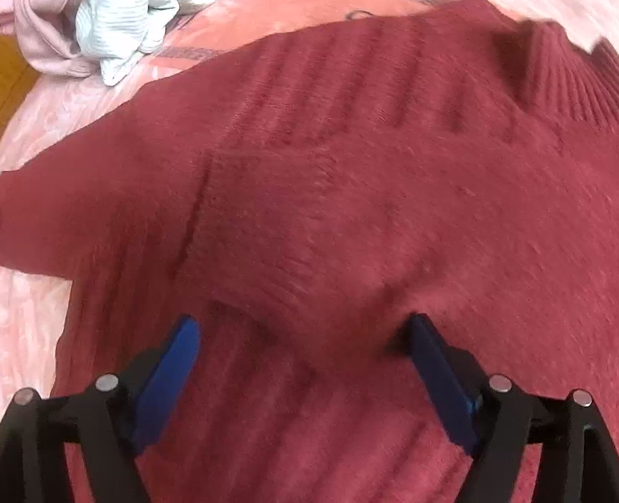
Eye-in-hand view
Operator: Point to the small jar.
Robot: I don't see the small jar anywhere in the frame.
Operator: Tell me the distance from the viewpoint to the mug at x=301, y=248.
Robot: The camera can't see the mug from here.
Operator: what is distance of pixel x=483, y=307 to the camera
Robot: Pixel x=483, y=307 lies at roughly 10.8 centimeters from the camera.
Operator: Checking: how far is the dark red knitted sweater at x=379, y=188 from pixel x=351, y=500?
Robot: The actual distance between the dark red knitted sweater at x=379, y=188 and pixel x=351, y=500 is close to 13.3 centimeters.
